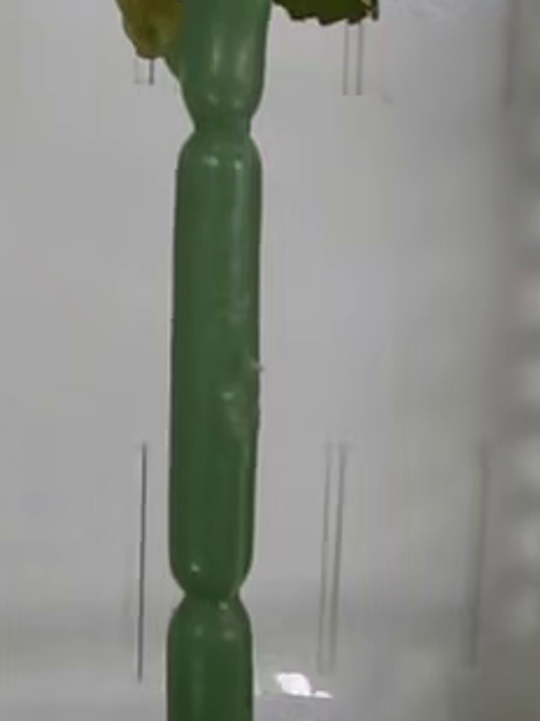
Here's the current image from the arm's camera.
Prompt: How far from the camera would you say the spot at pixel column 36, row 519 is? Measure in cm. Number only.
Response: 26.5

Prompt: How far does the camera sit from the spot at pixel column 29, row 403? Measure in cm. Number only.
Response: 25.9

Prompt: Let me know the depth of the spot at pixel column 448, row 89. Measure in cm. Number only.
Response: 27.1

